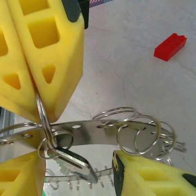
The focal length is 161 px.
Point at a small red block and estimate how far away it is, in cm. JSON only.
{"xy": [170, 47], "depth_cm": 32.3}
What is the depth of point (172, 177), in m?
0.061
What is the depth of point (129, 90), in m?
0.305
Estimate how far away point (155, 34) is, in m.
0.388
